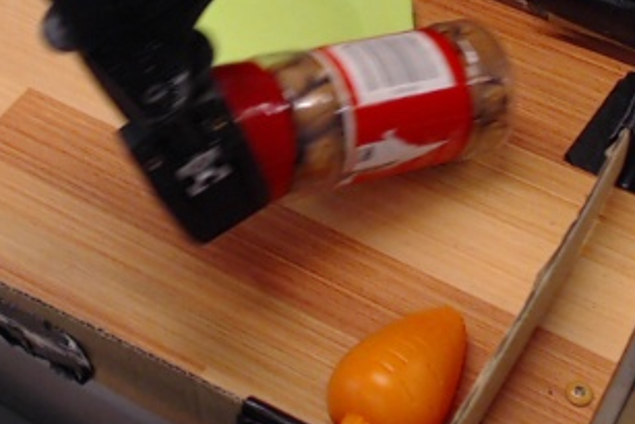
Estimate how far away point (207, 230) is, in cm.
34.4
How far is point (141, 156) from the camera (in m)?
0.32
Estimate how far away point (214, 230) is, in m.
0.35
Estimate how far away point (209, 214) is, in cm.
34.8
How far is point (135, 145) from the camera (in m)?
0.32
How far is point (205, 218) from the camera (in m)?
0.35
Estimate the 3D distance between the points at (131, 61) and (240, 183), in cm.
5.2
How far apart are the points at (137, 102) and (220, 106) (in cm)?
2.4
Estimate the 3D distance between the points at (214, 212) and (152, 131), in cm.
4.1
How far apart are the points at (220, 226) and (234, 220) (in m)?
0.004
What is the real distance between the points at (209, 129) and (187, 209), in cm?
2.6
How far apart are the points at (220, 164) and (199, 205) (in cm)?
3.4
